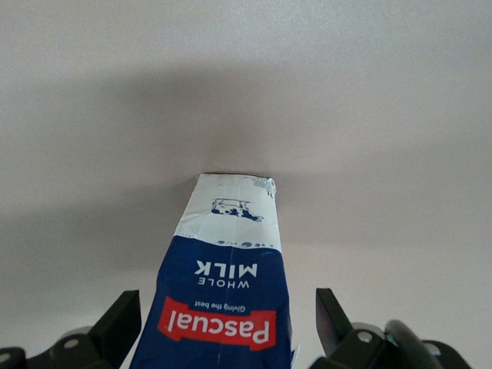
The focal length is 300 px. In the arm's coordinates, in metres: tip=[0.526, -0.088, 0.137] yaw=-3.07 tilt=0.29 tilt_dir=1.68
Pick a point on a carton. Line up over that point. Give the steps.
Carton: at (223, 261)
Spot straight below the gripper: (233, 189)
Gap right in the image ≈ -0.003 m
Gap up in the image ≈ 0.015 m, ignoring height (the point only appears below the landing spot because of the viewpoint)
Image right, in the arm's axes = (cos(yaw), sin(yaw)) = (cos(-3.07), sin(-3.07)) = (-0.997, -0.072)
Image up, in the arm's axes = (-sin(yaw), cos(yaw)) = (0.072, -0.997)
Move = gap right × image right + gap up × image up = -0.003 × (-0.997, -0.072) + 0.015 × (0.072, -0.997) = (0.004, -0.015) m
New position = tip + move = (0.526, -0.088) + (0.004, -0.015) = (0.530, -0.103) m
Distance to move = √(0.004² + (-0.015)²) = 0.016 m
Already lined up (within 0.02 m)? 0.016 < 0.02, so yes
